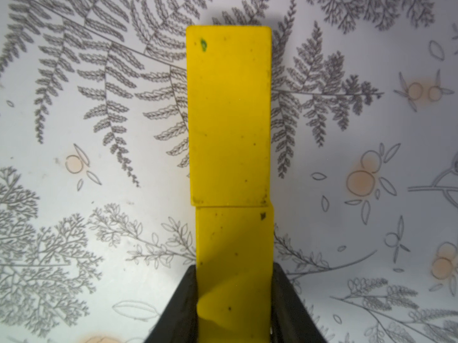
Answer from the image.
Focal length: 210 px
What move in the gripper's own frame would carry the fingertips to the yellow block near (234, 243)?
Estimate: 0.0 inches right, 0.9 inches up and 0.1 inches back.

